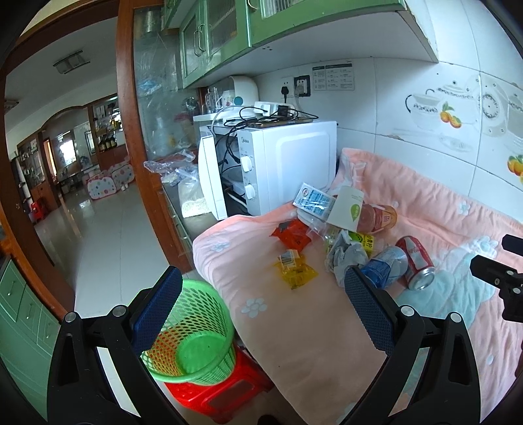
The width of the microwave is 195 mm.
Seen from the camera, the microwave lies at a depth of 432 mm.
The range from the camera to the pink cloth at (307, 337) is 241 mm.
Between the lid at (424, 278) and the red stool at (255, 380), the more distant from the lens is the red stool.
